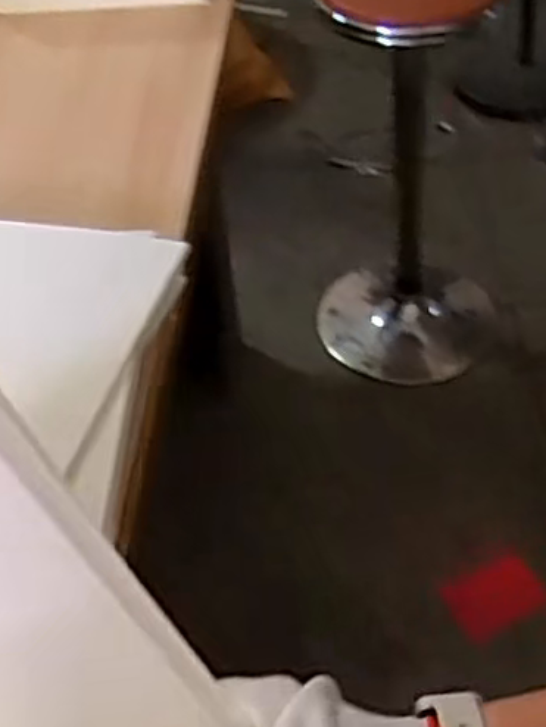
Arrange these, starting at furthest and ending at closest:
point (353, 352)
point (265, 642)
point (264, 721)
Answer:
point (353, 352) > point (265, 642) > point (264, 721)

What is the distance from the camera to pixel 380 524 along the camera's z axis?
1722 mm

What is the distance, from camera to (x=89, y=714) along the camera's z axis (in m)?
0.441

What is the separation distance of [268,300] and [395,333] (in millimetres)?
607

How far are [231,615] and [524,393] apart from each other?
0.791 m

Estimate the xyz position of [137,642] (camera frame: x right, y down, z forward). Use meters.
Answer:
(-0.061, 0.127, 0.453)

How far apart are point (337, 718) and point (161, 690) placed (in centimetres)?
8.1

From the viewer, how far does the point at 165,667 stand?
1.480 ft

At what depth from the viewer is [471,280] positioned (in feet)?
6.878

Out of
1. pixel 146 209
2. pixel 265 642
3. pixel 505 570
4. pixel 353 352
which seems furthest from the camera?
pixel 353 352

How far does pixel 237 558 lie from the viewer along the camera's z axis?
1614mm

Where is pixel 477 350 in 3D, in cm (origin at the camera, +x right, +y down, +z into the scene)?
(44.3, -2.7, 198.5)

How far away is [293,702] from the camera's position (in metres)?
0.442

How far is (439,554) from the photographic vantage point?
1705mm

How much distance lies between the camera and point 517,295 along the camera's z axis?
2094 millimetres

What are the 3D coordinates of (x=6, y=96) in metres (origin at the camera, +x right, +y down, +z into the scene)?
(-0.314, -0.316, 1.092)

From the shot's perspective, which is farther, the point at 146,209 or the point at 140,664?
the point at 146,209

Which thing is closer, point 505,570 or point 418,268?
point 505,570

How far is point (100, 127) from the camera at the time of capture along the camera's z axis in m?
1.099

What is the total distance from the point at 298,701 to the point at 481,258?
1807mm

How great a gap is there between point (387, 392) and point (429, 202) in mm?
546

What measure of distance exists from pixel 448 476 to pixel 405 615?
0.308 metres

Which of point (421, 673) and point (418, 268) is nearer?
point (421, 673)
